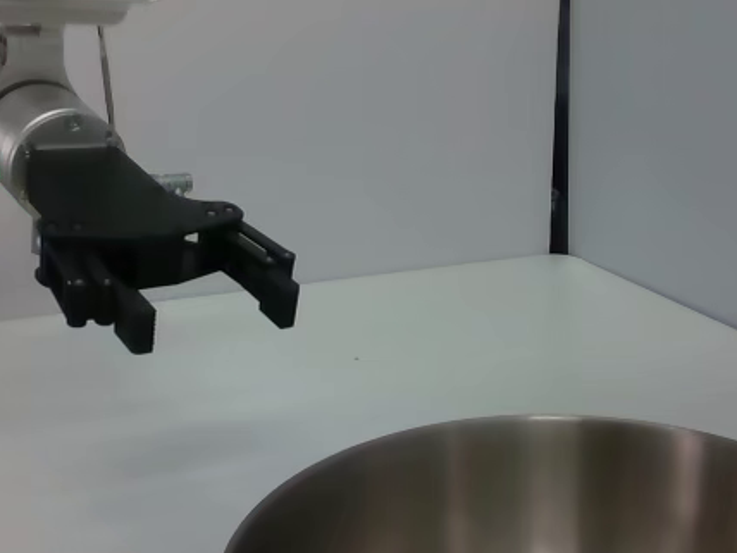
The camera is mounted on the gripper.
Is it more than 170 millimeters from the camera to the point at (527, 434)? yes
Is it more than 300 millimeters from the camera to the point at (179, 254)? yes
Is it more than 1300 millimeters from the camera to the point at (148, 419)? no
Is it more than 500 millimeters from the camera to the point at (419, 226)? yes
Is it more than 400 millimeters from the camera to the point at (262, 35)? yes
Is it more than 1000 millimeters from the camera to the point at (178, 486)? no
